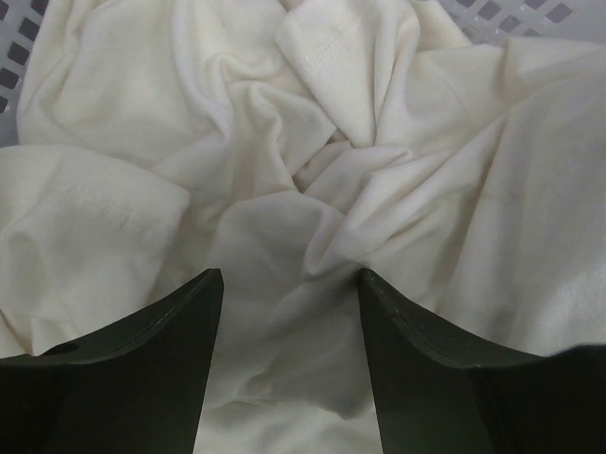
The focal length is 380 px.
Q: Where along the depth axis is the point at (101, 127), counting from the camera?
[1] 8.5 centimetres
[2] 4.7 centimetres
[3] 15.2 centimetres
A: [3]
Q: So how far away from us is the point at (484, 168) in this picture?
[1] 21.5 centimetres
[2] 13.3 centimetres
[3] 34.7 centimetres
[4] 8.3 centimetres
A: [2]
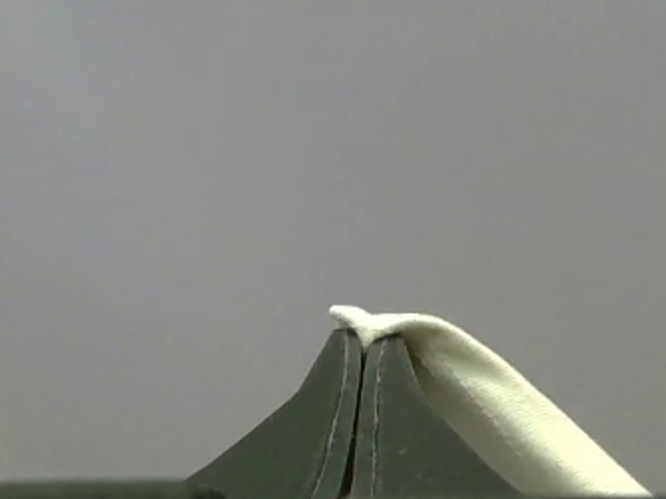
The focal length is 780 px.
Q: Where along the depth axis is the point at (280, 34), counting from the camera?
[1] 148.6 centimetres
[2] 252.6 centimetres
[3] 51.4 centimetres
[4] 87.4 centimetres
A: [3]
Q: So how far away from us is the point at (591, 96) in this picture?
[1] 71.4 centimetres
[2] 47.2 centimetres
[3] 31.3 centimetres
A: [2]
